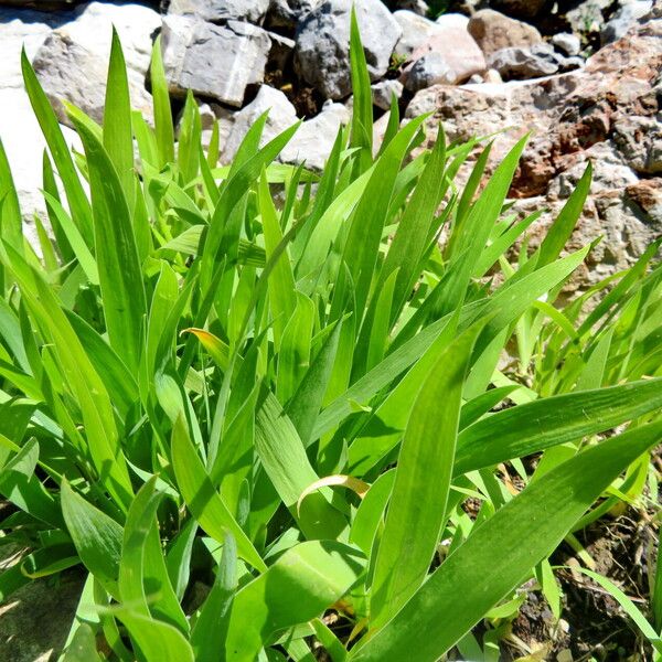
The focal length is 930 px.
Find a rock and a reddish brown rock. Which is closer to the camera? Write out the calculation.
Rock: pixel (217, 51), depth ≈ 134.4 cm
Reddish brown rock: pixel (500, 31), depth ≈ 169.5 cm
Comparison: 134.4 < 169.5
Closer to the camera: rock
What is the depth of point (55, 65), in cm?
119.4
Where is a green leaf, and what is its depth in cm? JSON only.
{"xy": [422, 483], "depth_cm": 64.8}
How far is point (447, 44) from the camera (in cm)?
154.1
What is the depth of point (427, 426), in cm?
63.8
